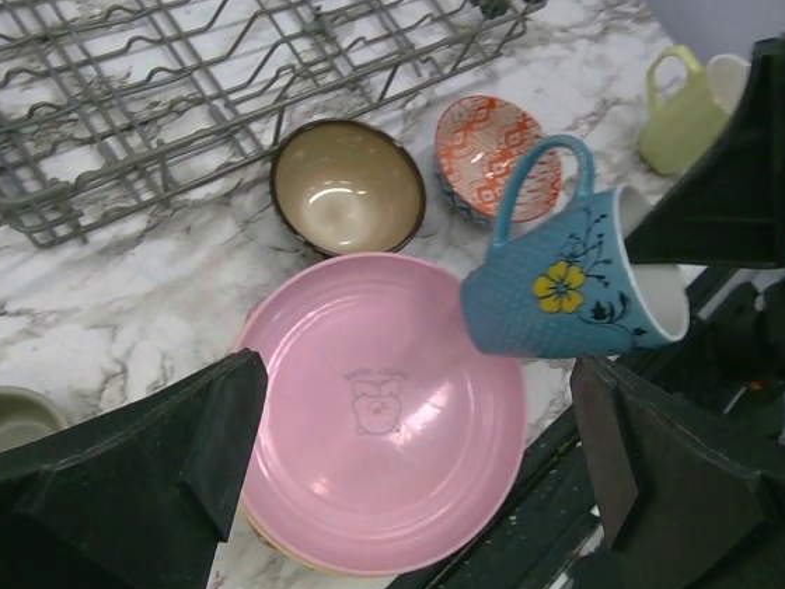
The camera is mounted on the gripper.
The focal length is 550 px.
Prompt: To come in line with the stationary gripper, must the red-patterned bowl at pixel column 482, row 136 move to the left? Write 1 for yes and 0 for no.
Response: 1

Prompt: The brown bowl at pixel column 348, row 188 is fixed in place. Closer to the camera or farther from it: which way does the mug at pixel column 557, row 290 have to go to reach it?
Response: Farther.

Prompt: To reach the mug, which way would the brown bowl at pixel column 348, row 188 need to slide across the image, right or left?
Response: Right.

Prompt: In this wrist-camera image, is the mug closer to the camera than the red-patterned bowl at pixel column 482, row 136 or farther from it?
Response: Closer.

